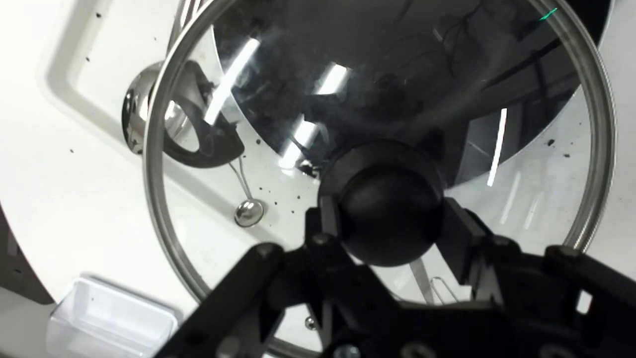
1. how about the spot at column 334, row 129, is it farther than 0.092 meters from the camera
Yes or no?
yes
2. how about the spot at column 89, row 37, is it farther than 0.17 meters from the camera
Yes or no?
yes
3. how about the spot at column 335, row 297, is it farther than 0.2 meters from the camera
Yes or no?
no
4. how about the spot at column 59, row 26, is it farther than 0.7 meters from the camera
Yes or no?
no
